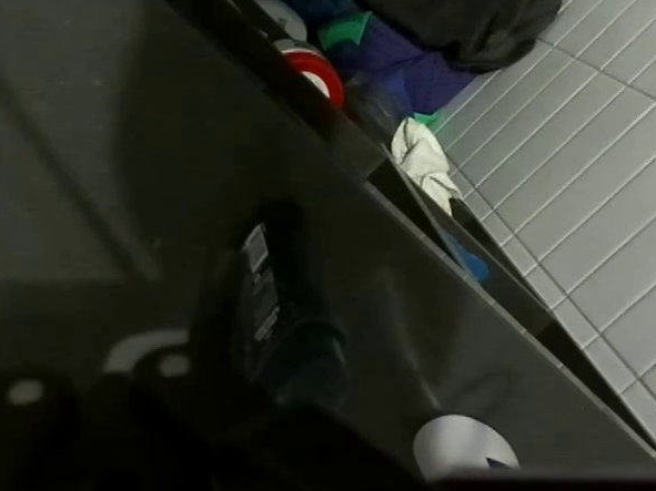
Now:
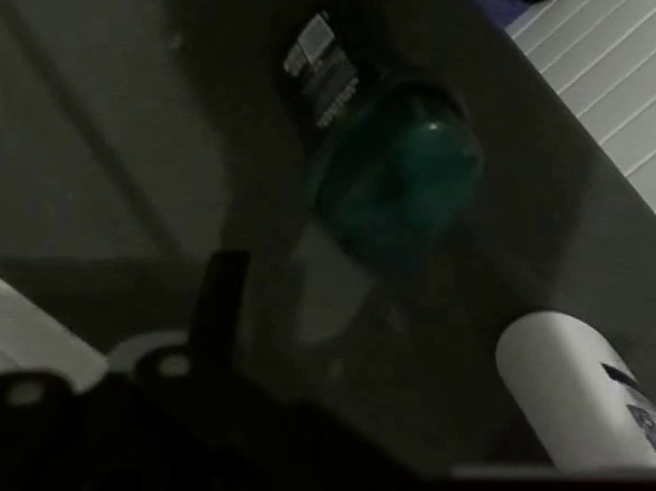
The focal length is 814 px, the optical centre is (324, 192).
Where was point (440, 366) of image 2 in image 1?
hidden
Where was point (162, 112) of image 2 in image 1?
[146, 293]
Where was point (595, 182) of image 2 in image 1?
[478, 319]
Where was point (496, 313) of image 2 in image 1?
[412, 419]
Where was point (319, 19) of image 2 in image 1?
[258, 231]
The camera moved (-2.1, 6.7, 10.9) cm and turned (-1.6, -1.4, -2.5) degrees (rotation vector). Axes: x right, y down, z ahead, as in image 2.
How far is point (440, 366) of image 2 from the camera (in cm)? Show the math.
In image 1: hidden, so can't triangulate
Depth ~ 37.8 cm
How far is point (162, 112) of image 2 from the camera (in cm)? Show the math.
In image 1: (146, 293)
Lens distortion: small
Without the rotation = (146, 293) rotated by (1.6, 1.4, 2.5) degrees = (164, 262)
Disparity in y = 262 - 112 = 150 px
Pixels from centre = 262 - 192 = 70 px
Depth = (focal length * move down - pixels from centre * move ahead) / disparity = (814 * 6.7 - 70 * 10.9) / 150 = (5453.8 - 763) / 150 = 4690.8 / 150 = 31.3 cm
